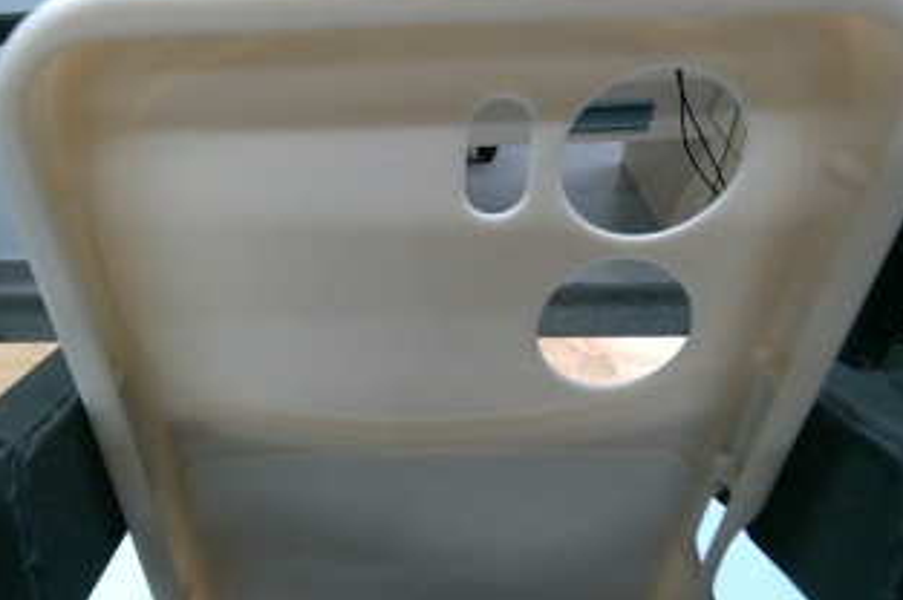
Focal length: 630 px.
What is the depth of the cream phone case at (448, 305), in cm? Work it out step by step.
Actual size ≈ 8.3 cm
Opposite edges: (47, 305), (858, 305)
Size in the image = 858 − 47 = 811 px
Depth = focal length × actual size ÷ size in the image = 630 × 8.3 ÷ 811 = 6.4 cm
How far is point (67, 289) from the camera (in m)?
0.063
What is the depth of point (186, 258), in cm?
6.7
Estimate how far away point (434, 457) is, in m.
0.080
